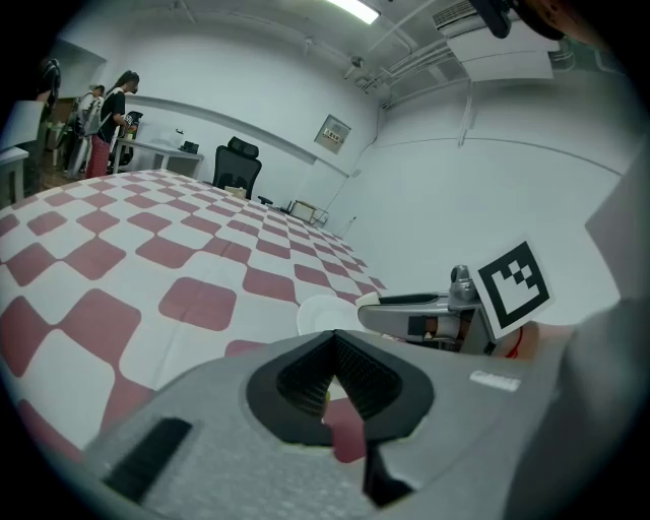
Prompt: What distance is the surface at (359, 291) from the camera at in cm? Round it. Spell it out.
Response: thirty-eight centimetres

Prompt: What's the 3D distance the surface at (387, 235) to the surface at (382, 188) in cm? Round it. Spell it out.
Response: seventy centimetres

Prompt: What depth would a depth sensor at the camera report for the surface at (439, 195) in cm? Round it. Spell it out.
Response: one hundred sixteen centimetres

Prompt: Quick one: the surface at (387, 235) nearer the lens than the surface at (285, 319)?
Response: no

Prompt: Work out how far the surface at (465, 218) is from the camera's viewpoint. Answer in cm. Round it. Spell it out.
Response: ninety-three centimetres

